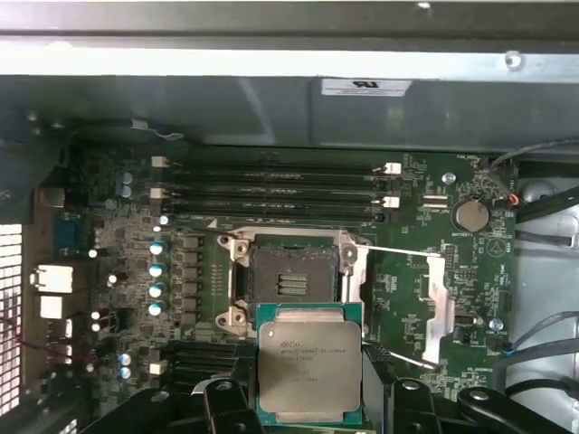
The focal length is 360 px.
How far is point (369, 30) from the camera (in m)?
0.088
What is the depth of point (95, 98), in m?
0.160
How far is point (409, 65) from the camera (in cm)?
8.9
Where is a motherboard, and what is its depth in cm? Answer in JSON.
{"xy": [202, 235], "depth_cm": 24.6}
